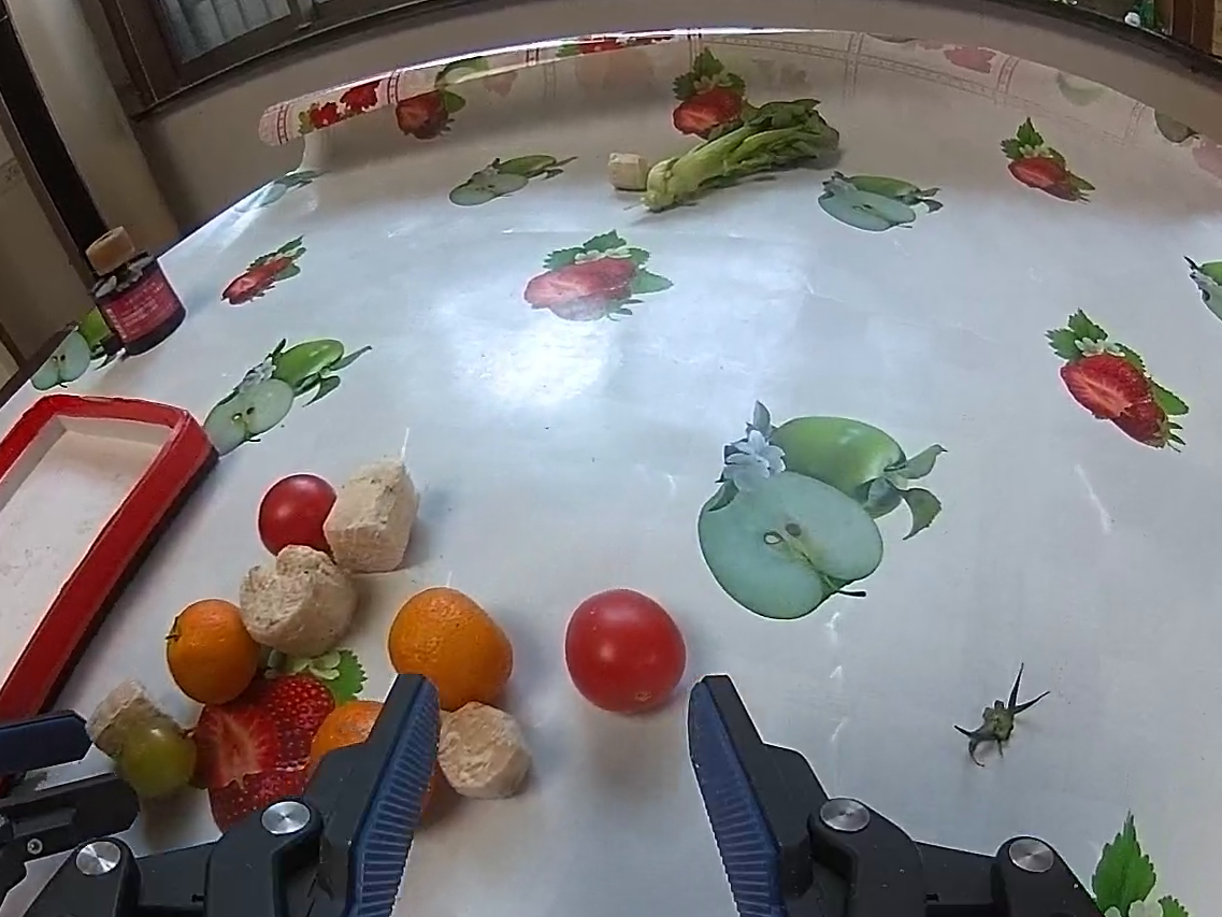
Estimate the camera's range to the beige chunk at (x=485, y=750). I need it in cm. About 16.0 cm.
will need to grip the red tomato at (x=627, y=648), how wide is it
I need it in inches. About 1.3 in.
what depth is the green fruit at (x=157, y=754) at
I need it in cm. About 17.2 cm.
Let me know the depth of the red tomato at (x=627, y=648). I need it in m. About 0.164 m.
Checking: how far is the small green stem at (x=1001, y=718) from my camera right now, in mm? About 150 mm.
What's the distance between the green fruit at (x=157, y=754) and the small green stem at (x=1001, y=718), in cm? About 25.3 cm.
